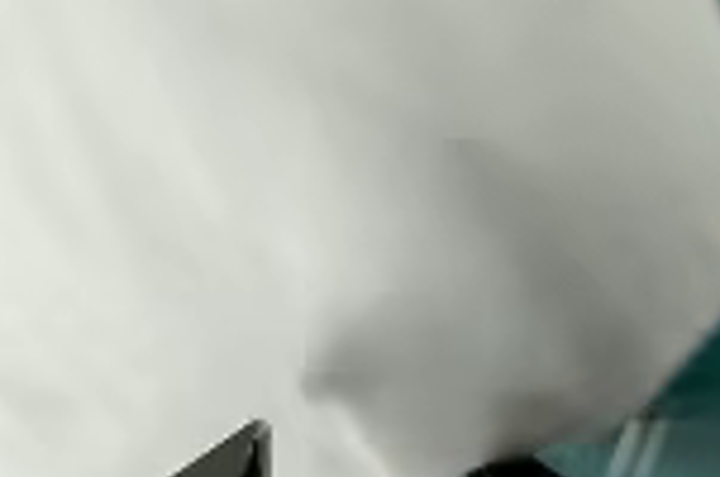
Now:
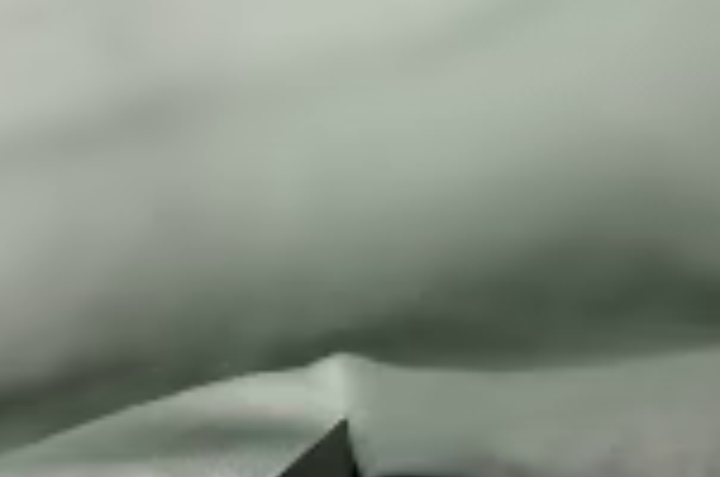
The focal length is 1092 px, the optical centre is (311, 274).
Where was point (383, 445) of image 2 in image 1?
moved
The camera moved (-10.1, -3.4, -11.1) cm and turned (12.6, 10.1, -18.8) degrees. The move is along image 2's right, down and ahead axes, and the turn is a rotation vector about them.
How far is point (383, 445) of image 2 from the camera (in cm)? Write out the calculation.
In image 1: it moved, so can't triangulate
Depth ≈ 18.0 cm
